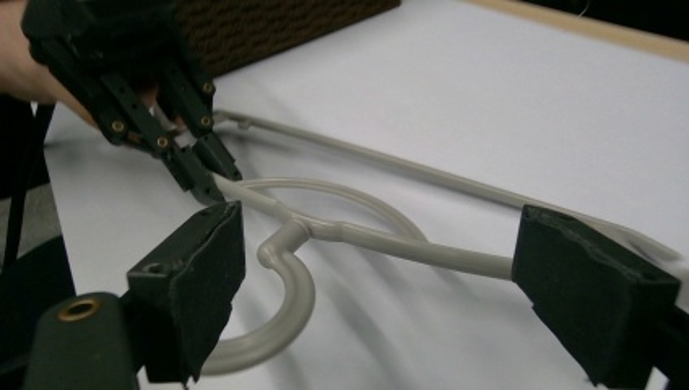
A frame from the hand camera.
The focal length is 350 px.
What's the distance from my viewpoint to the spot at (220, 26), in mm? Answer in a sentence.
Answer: The spot at (220, 26) is at a depth of 355 millimetres.
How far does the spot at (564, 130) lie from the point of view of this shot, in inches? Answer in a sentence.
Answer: From the lens, the spot at (564, 130) is about 10.7 inches away.
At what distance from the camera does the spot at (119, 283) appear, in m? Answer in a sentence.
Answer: Seen from the camera, the spot at (119, 283) lies at a depth of 0.220 metres.
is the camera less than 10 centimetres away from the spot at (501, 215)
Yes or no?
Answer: No.
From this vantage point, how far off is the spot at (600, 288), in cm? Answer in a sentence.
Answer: Relative to the camera, the spot at (600, 288) sits at a depth of 7.0 centimetres.
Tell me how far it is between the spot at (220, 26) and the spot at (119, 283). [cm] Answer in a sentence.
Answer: The vector from the spot at (220, 26) to the spot at (119, 283) has a length of 26.3 centimetres.
